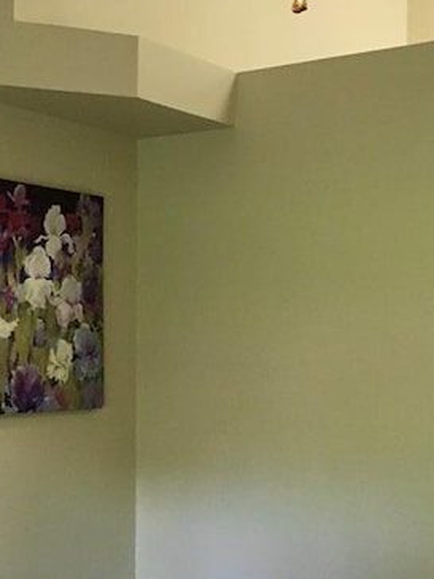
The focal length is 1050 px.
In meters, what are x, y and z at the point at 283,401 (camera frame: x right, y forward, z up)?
(0.27, 4.18, -0.45)

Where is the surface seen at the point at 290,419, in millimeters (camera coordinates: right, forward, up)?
(289, 4153, -516)

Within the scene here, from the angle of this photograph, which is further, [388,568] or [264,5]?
[264,5]

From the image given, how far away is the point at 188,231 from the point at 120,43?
3.08 ft

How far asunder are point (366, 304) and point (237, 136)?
91cm

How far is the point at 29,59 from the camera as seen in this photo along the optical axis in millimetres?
3696

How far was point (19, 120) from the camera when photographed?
402 cm

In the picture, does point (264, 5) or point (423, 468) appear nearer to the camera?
point (423, 468)

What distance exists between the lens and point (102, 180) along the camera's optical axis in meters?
4.43

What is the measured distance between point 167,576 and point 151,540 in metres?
0.17

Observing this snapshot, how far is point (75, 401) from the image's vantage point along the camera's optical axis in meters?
4.22

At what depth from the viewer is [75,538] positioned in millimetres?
4229

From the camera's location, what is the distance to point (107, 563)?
14.3 feet

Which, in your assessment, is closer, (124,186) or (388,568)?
(388,568)

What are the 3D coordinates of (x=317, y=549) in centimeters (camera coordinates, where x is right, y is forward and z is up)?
(39, 404, -101)

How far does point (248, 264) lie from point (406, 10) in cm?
174

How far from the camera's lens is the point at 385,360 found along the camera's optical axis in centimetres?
394

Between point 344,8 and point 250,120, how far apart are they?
97cm

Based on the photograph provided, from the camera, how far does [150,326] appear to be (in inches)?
179

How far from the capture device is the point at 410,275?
3.91 meters

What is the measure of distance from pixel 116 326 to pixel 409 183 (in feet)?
4.56
